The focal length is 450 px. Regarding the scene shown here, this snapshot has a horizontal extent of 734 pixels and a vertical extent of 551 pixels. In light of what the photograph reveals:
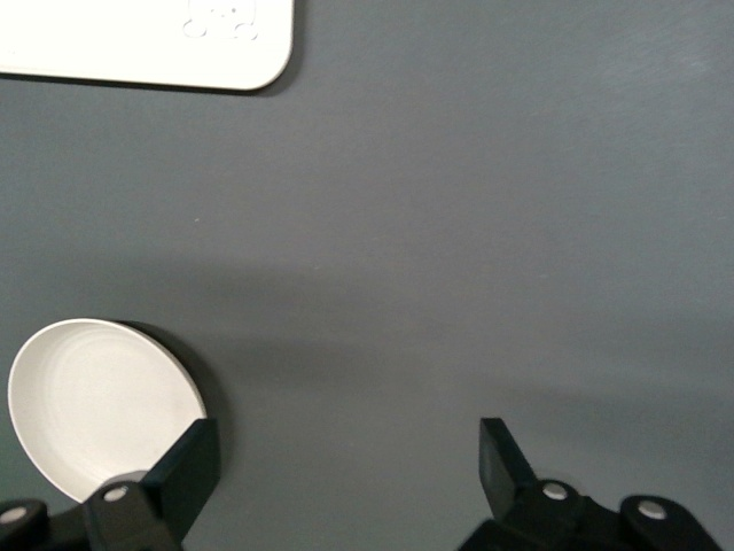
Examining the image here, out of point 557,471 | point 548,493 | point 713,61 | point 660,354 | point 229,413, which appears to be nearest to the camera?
point 548,493

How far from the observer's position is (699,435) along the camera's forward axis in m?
0.35

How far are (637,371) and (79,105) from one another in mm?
497

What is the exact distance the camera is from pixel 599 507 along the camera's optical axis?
0.11 metres

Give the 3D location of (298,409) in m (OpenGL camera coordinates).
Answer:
(-0.064, -0.118, -0.397)

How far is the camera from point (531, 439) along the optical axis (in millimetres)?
368

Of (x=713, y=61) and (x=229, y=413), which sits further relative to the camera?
(x=229, y=413)

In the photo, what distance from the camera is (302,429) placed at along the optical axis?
0.40 m

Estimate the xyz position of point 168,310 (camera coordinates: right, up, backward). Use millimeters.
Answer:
(-180, -30, -395)

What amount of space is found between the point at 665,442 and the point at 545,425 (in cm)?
9.3

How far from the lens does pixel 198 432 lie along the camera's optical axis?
140mm

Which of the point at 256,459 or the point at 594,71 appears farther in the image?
the point at 256,459

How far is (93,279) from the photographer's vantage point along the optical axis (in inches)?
15.71

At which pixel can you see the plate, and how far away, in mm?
(98,409), 428 mm

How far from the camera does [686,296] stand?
1.061ft

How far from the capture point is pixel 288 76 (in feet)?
1.09

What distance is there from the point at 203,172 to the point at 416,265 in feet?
0.62

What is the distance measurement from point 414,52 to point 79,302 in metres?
0.36
